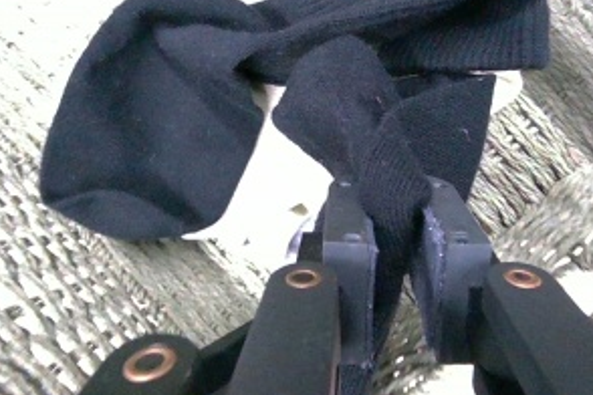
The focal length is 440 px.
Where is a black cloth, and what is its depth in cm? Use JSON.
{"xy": [122, 142], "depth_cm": 18.2}
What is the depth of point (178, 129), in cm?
18.8
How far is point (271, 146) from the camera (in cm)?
19.2
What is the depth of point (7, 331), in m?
0.153
